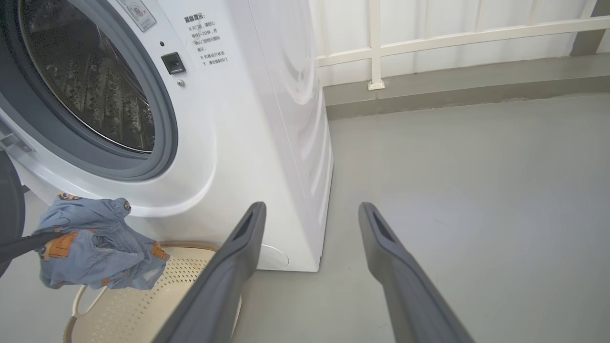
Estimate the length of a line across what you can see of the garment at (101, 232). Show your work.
Actual size ≈ 12.2 cm
Edge pixels: (101, 286), (102, 199)
Apparent size = √((102 - 101)² + (286 - 199)²) = 87 px
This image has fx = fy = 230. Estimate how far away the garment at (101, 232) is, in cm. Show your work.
Distance = focal length · actual size / apparent size = 230 · 12.2 / 87 = 32.3 cm
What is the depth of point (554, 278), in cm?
38.6
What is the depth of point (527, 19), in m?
0.828
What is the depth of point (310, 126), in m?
0.464
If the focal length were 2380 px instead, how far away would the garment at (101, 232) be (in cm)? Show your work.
Distance = focal length · actual size / apparent size = 2380 · 12.2 / 87 = 333.7 cm
